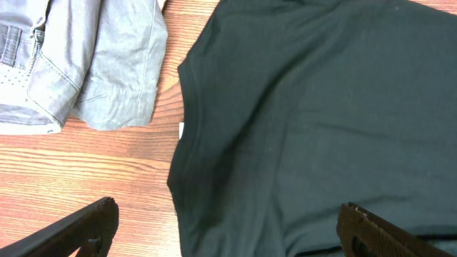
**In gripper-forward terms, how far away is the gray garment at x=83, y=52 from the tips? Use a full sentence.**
Projected onto the approach axis, the distance from the fingertips to the gray garment at x=83, y=52 comes to 16.6cm.

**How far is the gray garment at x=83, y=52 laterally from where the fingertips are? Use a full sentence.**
Compared with the fingertips, the gray garment at x=83, y=52 sits off to the side by 14.4cm to the left.

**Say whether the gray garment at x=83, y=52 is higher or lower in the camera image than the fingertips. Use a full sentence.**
In the camera image, the gray garment at x=83, y=52 appears higher than the fingertips.

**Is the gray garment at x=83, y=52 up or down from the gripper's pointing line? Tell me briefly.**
It's up in the gripper's frame.

